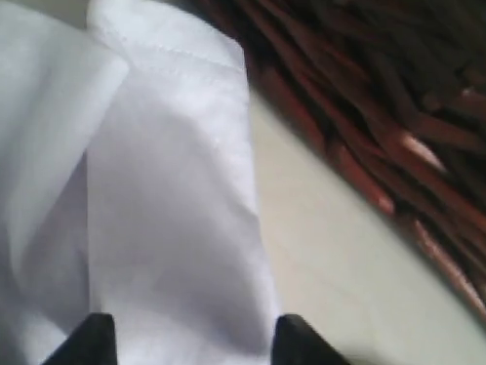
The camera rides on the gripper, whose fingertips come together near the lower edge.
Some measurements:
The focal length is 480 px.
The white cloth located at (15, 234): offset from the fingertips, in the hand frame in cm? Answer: left 4.9 centimetres, then up 2.4 centimetres, then forward 1.9 centimetres
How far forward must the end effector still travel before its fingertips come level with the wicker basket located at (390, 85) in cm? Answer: 3.2 centimetres
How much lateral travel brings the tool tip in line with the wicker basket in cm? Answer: right 5.2 centimetres
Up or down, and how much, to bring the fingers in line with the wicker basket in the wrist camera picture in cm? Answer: up 6.1 centimetres
